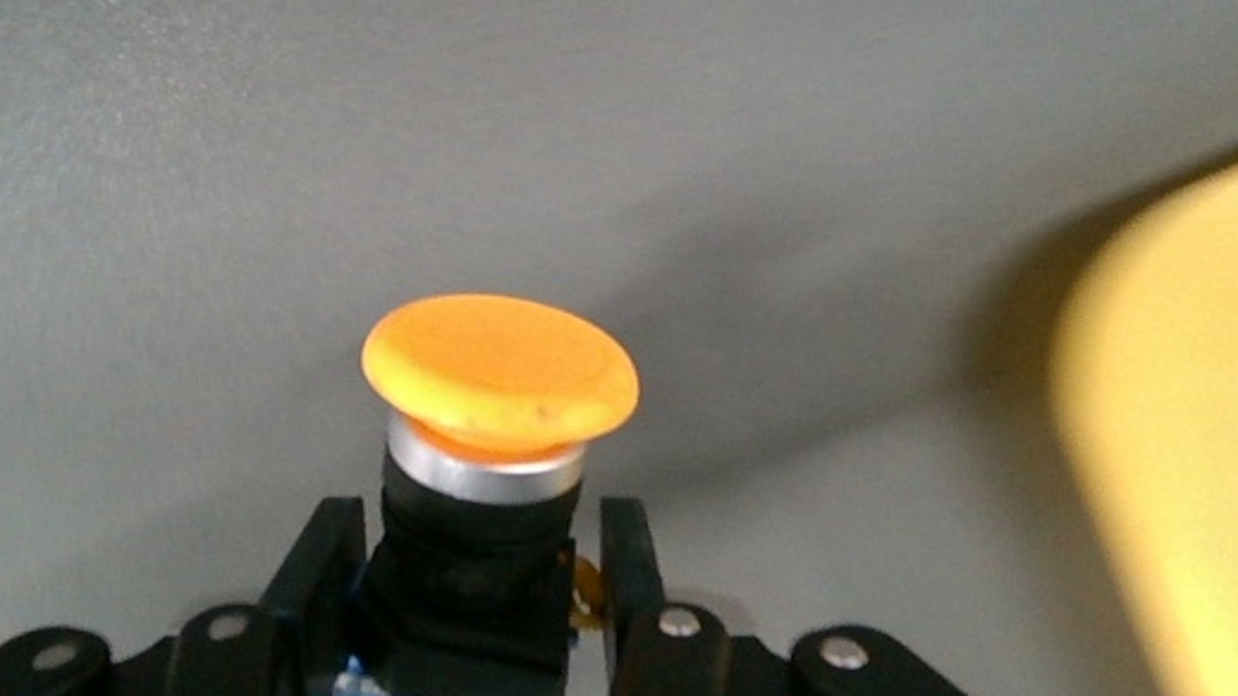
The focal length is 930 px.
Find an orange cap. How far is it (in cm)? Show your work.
Location: (505, 376)
Edges: (366, 377), (636, 377)
Size in pixels = 636 − 366 = 270 px
Real size ≈ 3.9 cm
Depth = focal length × real size ÷ size in pixels = 930 × 3.9 ÷ 270 = 13.4 cm
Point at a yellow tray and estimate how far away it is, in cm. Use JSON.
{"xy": [1165, 374], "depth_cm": 20.1}
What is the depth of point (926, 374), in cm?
20.8
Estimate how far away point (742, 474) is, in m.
0.217
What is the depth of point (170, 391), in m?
0.218
